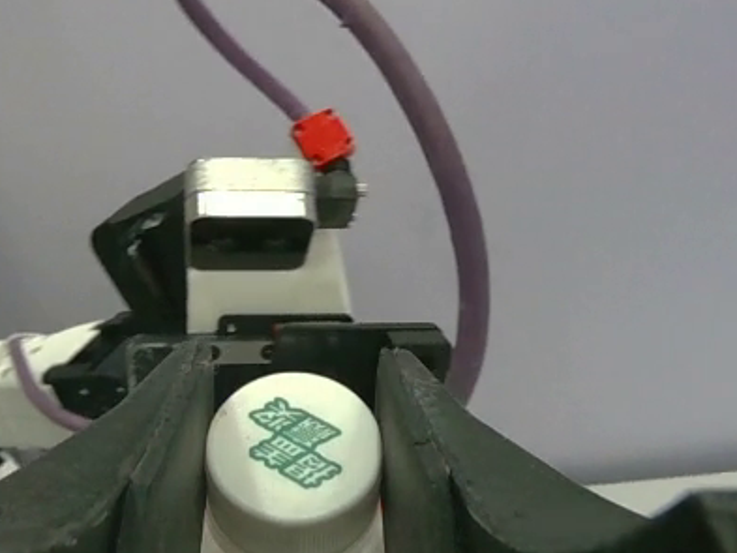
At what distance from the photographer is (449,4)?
2.026 feet

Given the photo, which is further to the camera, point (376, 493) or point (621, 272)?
point (621, 272)

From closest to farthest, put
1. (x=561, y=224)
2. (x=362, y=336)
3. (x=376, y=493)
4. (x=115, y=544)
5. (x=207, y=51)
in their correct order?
(x=115, y=544) → (x=376, y=493) → (x=362, y=336) → (x=207, y=51) → (x=561, y=224)

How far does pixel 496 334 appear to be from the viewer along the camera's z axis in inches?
29.96

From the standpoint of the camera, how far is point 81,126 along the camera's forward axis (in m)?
0.655

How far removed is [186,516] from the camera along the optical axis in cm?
11.4

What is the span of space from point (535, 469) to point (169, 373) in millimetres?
61

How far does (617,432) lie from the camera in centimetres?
81.9

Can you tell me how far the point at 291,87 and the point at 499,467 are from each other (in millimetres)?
583

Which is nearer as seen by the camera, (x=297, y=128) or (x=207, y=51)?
(x=297, y=128)

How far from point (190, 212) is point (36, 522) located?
0.195 meters

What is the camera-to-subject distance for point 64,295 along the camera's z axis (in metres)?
0.730

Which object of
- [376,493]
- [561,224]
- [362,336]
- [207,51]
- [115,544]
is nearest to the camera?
[115,544]

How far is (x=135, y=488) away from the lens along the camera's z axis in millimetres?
82

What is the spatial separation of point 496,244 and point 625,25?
0.204m

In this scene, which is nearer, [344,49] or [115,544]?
[115,544]

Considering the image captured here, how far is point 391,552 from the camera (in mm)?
126

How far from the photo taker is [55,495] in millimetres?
78

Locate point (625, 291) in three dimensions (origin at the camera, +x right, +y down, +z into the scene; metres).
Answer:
(0.227, 0.013, 0.742)

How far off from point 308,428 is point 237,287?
161 millimetres

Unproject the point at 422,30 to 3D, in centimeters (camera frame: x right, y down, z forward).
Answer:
(4.1, -18.9, 62.6)

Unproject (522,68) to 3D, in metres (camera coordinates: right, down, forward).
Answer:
(0.119, -0.163, 0.643)

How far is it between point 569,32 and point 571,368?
0.314 metres
